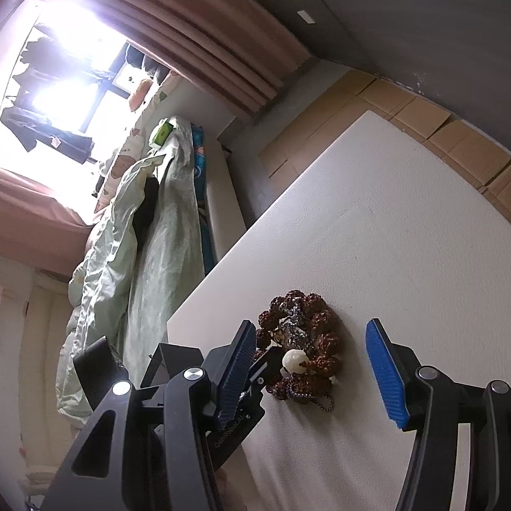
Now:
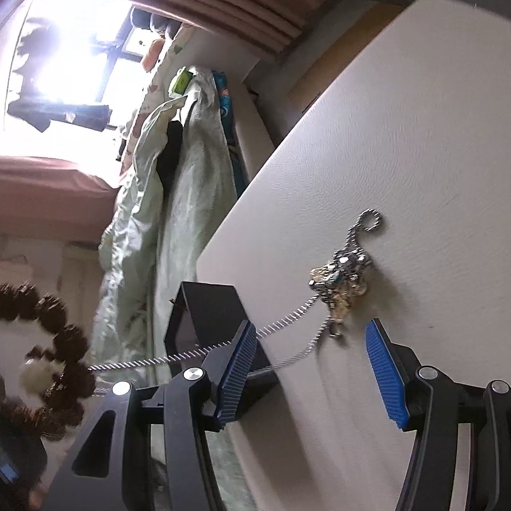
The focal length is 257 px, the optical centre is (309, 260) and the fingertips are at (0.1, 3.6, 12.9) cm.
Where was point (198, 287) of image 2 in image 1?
[171, 347]
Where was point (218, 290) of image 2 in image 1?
[187, 351]
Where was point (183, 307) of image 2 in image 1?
[159, 362]
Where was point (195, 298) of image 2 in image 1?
[170, 356]
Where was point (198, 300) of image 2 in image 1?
[172, 358]
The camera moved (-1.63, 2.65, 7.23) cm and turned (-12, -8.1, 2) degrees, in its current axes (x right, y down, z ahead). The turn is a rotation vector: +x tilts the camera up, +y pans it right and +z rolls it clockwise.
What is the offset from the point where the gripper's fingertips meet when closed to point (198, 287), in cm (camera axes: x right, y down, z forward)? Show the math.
In image 1: (171, 347)
Lens distortion: too large to triangulate
Depth by eye ≈ 23.3 cm
Right of the camera ≈ -10.9 cm
Down from the camera ≈ 2.7 cm
Offset = (right, down, depth) - fingertips = (-10.9, 2.7, 23.3) - (0.1, 3.6, 12.9) = (-11.0, -0.9, 10.4) cm
Would the fingertips close on that exact spot? no
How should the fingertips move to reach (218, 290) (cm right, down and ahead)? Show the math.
In image 1: (187, 351)
Lens distortion: too large to triangulate
Depth by eye ≈ 24.9 cm
Right of the camera ≈ -9.3 cm
Down from the camera ≈ 3.1 cm
Offset = (right, down, depth) - fingertips = (-9.3, 3.1, 24.9) - (0.1, 3.6, 12.9) = (-9.4, -0.5, 12.0) cm
Would the fingertips close on that exact spot? no
